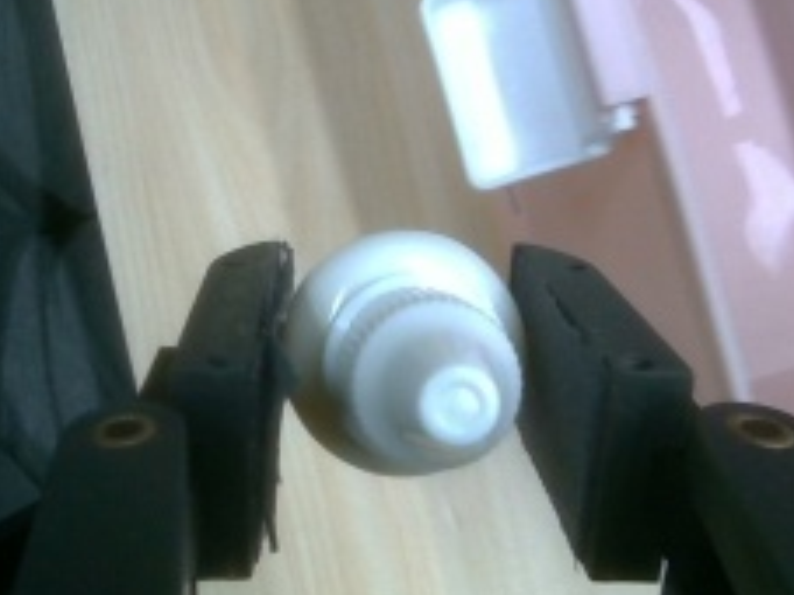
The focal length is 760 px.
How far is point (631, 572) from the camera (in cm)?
7.7
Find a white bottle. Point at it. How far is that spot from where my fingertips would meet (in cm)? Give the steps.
Where the fingertips would meet: at (383, 311), depth ≈ 11.2 cm
White bottle: at (403, 323), depth ≈ 8.0 cm
Forward = object depth − fingertip depth = 8.0 − 11.2 = -3.2 cm
Right of the fingertips ≈ 0.0 cm
Down from the fingertips ≈ -0.1 cm
Straight-line distance = √(forward² + right² + down²) = √((-3.2)² + 0.0² + (-0.1)²) = 3.2 cm
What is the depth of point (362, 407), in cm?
8.1
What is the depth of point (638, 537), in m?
0.076
